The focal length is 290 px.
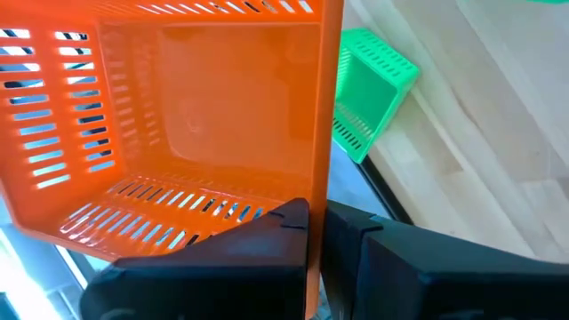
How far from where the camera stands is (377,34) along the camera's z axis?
0.335 m

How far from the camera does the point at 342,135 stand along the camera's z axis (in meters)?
0.438

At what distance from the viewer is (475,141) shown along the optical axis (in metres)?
0.315

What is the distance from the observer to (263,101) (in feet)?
0.558

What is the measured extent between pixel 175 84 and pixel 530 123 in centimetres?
30.4

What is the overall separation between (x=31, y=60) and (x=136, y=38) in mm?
57

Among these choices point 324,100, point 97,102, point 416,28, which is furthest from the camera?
point 416,28

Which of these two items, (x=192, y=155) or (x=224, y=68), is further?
(x=192, y=155)

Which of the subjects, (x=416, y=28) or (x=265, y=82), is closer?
(x=265, y=82)

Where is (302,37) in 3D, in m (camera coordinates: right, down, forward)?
(0.009, -0.067, 0.154)

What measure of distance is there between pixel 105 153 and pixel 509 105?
34.3 centimetres

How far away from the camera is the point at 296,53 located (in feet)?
0.515

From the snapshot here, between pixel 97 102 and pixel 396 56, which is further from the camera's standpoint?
pixel 396 56

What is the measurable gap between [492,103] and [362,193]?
0.912 ft

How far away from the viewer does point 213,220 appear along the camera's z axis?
0.170 m

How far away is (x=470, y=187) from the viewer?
35.7 centimetres

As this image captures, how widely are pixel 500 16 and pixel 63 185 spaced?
0.344 meters

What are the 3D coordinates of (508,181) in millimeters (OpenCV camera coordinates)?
(242, 20, 312)

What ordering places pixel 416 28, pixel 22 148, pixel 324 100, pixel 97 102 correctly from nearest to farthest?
pixel 324 100, pixel 22 148, pixel 97 102, pixel 416 28

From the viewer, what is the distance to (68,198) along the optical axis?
0.180m

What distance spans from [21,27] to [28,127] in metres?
0.056

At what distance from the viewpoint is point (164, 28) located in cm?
17.6

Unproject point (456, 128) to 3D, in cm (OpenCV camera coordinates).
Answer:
(19.3, -3.9, 32.5)
